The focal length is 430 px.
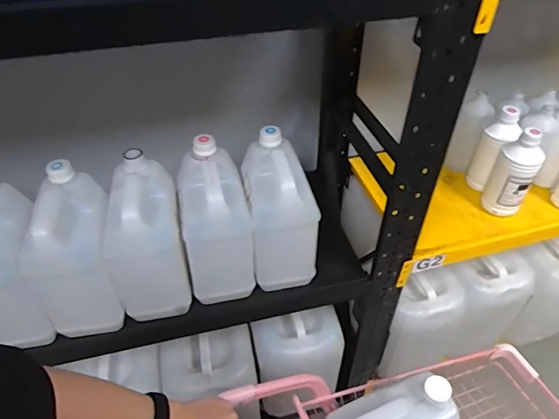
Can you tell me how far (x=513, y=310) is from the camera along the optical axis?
129.1 centimetres

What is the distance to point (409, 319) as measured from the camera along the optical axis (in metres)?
1.127

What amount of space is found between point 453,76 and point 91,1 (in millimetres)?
510

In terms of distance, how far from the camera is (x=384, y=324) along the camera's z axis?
3.663ft

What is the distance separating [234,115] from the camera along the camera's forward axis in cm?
106.5

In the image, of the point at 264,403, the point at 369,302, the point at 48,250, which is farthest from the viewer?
the point at 264,403

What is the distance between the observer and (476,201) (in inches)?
43.81

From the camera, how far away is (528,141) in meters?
0.937

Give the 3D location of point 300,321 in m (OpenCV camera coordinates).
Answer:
(0.051, 0.277, 1.064)

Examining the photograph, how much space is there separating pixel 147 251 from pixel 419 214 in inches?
20.85

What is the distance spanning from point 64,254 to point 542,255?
131.5cm

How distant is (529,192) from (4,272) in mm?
1156

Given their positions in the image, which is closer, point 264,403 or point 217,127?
point 217,127

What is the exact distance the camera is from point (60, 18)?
17.53 inches

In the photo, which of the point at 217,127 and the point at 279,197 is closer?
the point at 279,197

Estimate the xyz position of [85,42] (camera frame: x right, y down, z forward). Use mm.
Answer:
(-213, -183, 470)

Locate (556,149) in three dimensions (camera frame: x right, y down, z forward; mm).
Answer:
(685, -148, 1062)

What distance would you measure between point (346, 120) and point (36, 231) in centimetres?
74.6

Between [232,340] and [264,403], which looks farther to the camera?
[264,403]

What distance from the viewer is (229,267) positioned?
797 millimetres

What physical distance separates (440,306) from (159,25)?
0.964m

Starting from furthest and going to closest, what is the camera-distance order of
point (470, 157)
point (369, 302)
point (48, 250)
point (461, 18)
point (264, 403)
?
1. point (264, 403)
2. point (470, 157)
3. point (369, 302)
4. point (48, 250)
5. point (461, 18)

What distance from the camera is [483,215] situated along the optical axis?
1064mm
